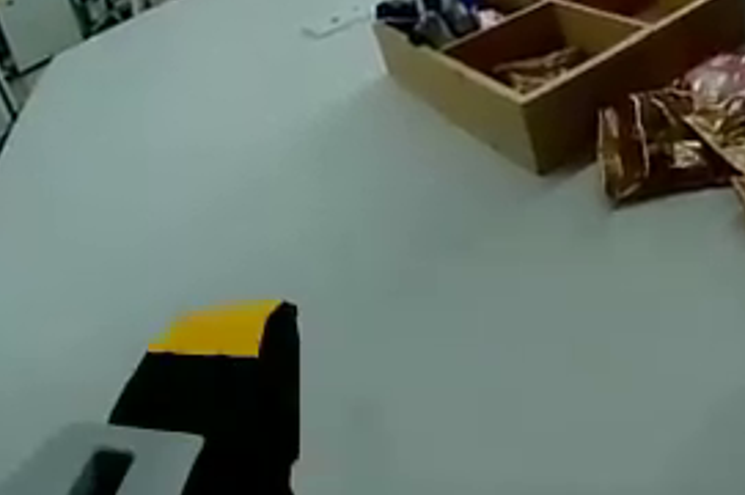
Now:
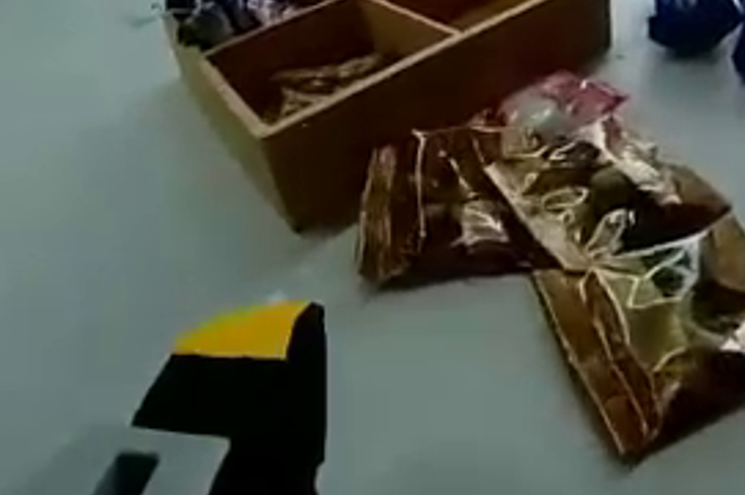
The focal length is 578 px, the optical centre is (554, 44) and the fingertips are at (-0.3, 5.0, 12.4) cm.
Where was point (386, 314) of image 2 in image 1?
[626, 219]
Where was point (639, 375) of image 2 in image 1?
out of view
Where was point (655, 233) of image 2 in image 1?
out of view
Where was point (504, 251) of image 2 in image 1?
[704, 172]
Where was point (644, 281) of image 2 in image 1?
out of view
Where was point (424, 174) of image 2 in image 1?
[643, 124]
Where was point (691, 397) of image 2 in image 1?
out of view
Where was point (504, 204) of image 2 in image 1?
[701, 141]
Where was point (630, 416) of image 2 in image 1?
out of view
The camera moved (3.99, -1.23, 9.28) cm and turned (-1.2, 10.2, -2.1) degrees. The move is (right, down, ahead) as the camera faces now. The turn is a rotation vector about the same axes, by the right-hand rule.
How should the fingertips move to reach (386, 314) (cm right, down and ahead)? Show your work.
Match in image 1: (626, 219)
Lens distortion: too large to triangulate
Depth by eye ≈ 17.2 cm
Right of the camera ≈ -5.6 cm
Down from the camera ≈ 9.0 cm
Offset = (right, down, depth) − fingertips = (-5.6, 9.0, 17.2) − (-0.3, 5.0, 12.4) = (-5.3, 4.0, 4.8) cm
Is that point where the fingertips would close? no
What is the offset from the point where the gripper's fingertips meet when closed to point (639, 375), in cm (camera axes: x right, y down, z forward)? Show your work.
Match in image 1: out of view, so can't triangulate
Depth by eye ≈ 13.9 cm
Right of the camera ≈ 2.3 cm
Down from the camera ≈ 9.1 cm
Offset = (right, down, depth) − fingertips = (2.3, 9.1, 13.9) − (-0.3, 5.0, 12.4) = (2.6, 4.1, 1.5) cm
Is that point where the fingertips would close? no
